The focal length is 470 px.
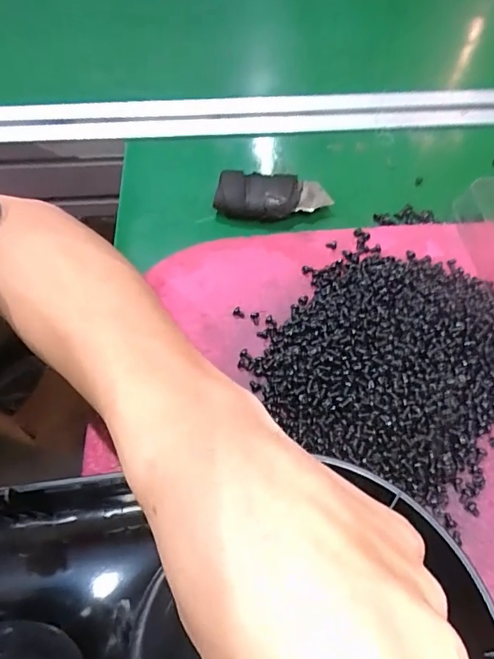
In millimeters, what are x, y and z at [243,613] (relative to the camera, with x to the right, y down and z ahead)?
(-1, 73, 119)

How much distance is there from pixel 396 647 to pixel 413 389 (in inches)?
4.96

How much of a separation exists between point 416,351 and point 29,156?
1.035 ft

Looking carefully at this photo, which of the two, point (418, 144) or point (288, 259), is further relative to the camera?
point (418, 144)

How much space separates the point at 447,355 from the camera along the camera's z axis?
22.9 centimetres

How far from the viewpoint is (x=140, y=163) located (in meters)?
0.310

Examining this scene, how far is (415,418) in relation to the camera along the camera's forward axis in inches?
8.54

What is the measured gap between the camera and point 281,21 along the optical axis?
0.474 m

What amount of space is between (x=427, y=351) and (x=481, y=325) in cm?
3.4

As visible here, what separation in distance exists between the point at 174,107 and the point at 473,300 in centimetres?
25.1

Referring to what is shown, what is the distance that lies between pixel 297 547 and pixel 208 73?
1.778 feet

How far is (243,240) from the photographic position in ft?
0.931

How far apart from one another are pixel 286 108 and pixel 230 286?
0.165m

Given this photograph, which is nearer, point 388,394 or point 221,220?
point 388,394

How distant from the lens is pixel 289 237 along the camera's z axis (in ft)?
0.924

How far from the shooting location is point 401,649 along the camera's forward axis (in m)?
0.113

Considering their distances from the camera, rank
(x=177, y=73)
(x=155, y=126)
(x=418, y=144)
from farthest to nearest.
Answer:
(x=177, y=73), (x=155, y=126), (x=418, y=144)

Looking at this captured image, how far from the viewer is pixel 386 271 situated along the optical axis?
0.844 ft

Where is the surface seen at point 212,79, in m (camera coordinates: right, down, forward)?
(-0.041, -0.297, 0.553)

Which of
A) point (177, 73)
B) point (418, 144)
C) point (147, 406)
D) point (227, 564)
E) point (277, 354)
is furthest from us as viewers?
point (177, 73)

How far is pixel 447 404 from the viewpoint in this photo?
8.76 inches

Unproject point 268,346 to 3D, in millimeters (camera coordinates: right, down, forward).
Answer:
(11, 9, 246)

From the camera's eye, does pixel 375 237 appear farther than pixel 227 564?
Yes
